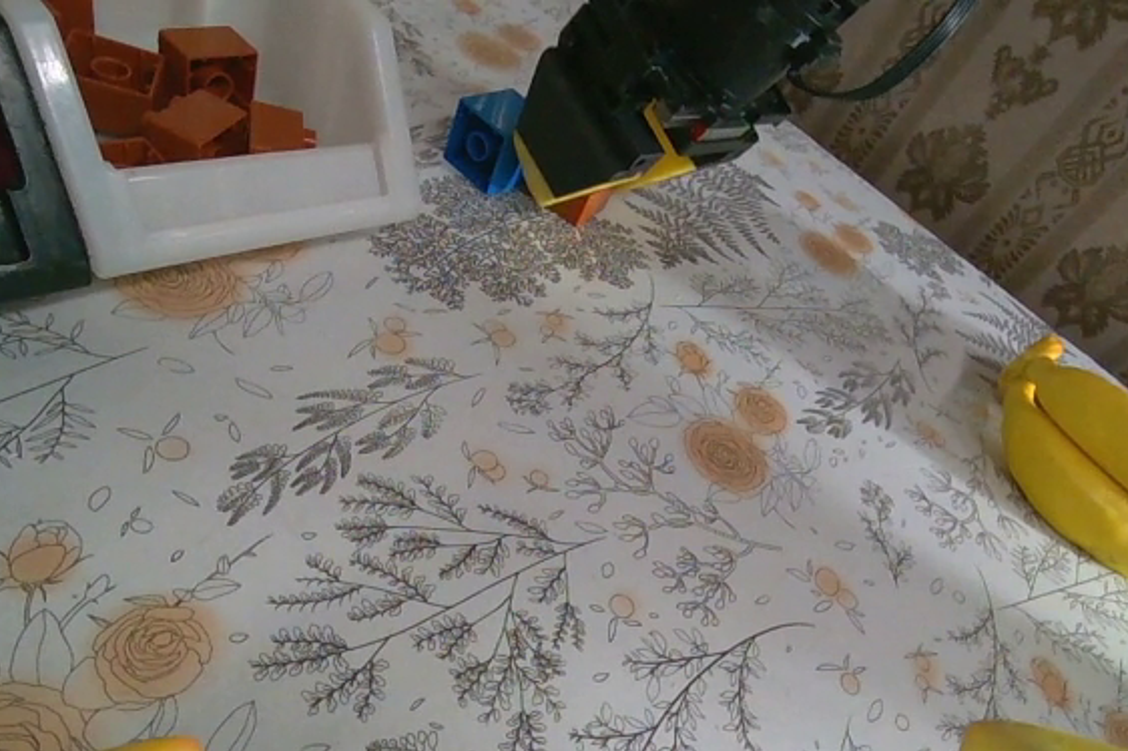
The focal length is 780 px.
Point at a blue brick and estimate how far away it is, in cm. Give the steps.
Position in the image: (482, 145)
Edge pixels: (482, 189), (484, 95)
Size in the image = sqrt((484 - 482)^2 + (189 - 95)^2) = 94 px
Real size ≈ 4.2 cm
Depth = focal length * real size / size in the image = 780 * 4.2 / 94 = 34.9 cm
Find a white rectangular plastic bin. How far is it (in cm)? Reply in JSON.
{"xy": [326, 51], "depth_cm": 29.1}
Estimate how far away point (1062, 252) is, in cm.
56.0
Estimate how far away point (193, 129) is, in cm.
27.0
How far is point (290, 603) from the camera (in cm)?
21.9
